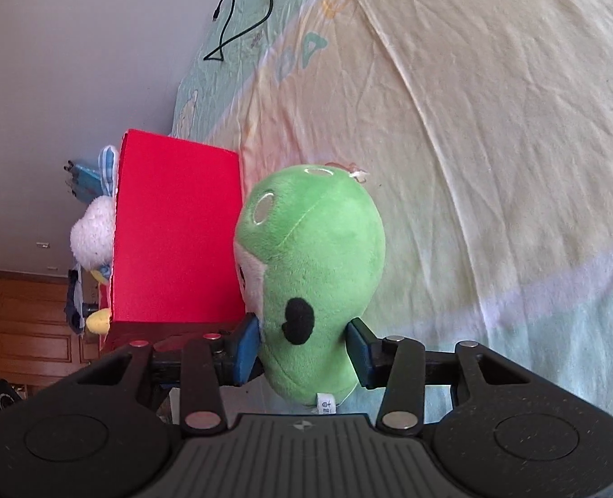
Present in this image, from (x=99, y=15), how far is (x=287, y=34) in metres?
0.488

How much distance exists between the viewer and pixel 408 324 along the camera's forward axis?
0.544 ft

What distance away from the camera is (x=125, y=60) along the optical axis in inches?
23.17

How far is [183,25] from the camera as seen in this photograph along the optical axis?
0.539 metres

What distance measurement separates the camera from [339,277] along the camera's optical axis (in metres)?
0.126

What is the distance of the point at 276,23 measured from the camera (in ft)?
1.062

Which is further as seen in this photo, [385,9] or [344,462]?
[385,9]

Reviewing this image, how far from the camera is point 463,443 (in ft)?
0.157

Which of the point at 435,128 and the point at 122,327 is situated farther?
the point at 122,327

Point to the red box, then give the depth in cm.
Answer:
[177,228], 28.6 cm

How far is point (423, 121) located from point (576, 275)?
112 millimetres

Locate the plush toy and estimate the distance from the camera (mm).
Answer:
(317, 255), 123 mm

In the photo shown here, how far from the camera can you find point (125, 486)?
36 millimetres

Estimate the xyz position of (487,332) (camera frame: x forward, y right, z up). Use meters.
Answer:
(0.129, 0.079, -0.037)

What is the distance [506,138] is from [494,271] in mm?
60

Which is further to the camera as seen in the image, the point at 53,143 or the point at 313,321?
the point at 53,143

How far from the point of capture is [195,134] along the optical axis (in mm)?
515

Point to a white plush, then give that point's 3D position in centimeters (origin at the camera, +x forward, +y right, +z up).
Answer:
(94, 232), at (24.8, -18.3, 1.3)

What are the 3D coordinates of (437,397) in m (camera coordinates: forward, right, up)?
(0.135, 0.060, -0.068)

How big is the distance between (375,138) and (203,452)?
0.622 ft
